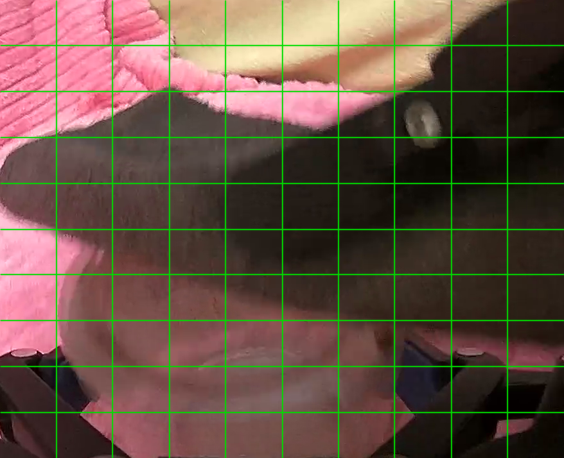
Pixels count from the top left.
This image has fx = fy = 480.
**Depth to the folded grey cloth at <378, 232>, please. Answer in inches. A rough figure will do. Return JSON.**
{"answer_in": 3}

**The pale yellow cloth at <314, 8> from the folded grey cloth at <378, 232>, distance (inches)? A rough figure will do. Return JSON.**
{"answer_in": 16}

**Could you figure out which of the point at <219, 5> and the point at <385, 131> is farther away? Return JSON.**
{"answer": "point at <219, 5>"}

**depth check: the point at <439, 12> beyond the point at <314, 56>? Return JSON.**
{"answer": false}

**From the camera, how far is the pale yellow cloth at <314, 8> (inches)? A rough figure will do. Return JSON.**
{"answer_in": 17}

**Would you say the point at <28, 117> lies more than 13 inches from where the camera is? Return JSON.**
{"answer": true}

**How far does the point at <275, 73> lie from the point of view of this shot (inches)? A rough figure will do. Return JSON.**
{"answer_in": 19}

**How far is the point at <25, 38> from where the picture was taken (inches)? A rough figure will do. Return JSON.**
{"answer_in": 17}

